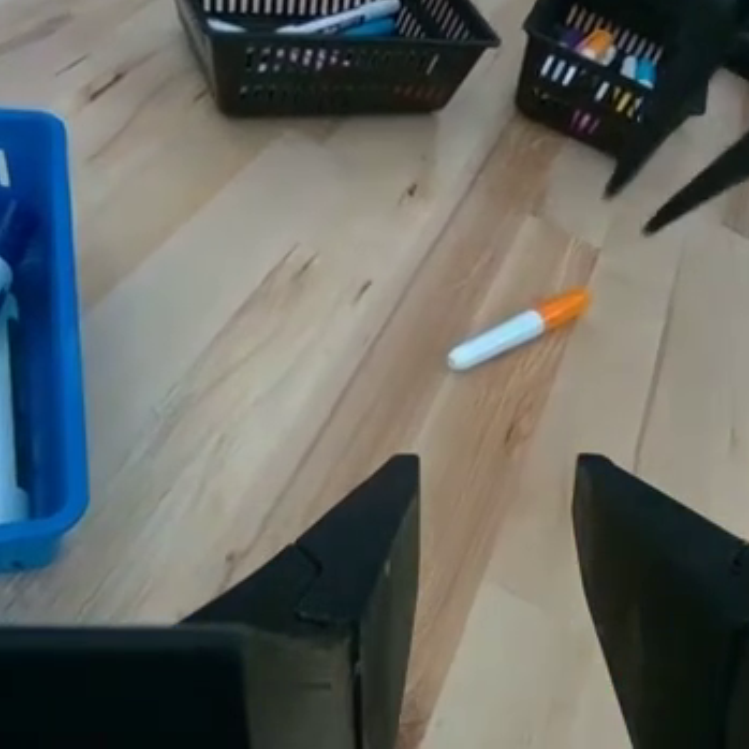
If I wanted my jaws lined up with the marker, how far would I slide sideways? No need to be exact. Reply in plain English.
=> Laterally, the marker lies away from the gripper tips by 0.02 meters to the right.
